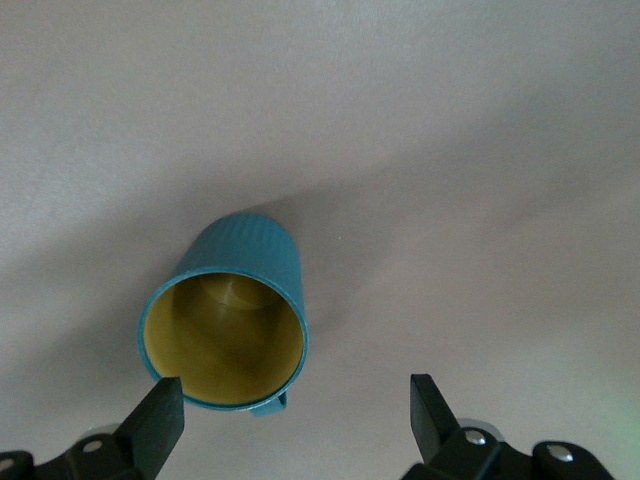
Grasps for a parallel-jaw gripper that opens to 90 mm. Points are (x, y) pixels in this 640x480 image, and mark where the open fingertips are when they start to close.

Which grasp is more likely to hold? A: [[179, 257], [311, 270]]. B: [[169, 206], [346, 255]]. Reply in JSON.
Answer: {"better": "A", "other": "slips"}

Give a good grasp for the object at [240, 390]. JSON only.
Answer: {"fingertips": [[181, 246], [309, 283]]}

